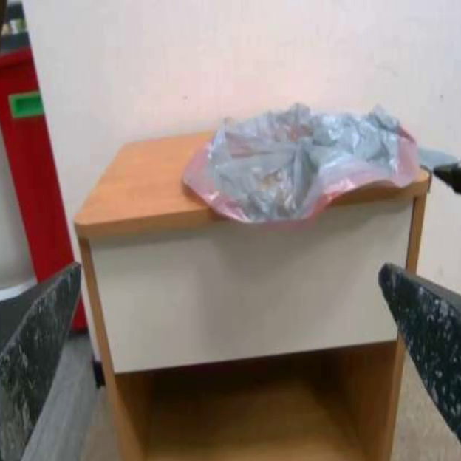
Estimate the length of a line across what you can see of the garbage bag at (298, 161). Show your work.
True size ≈ 26.4 cm
Edges: (188, 186), (411, 136)
Size in pixels = √((411 − 188)² + (186 − 136)²) = 229 px
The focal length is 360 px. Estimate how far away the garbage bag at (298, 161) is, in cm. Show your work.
Distance from the camera = focal length × true size ÷ size in pixels = 360 × 26.4 ÷ 229 = 41.5 cm
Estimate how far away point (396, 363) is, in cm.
46.5
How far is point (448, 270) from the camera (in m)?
0.79
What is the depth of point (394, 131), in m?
0.42
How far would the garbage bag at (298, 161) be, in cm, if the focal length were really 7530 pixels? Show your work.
Distance from the camera = focal length × true size ÷ size in pixels = 7530 × 26.4 ÷ 229 = 868.1 cm
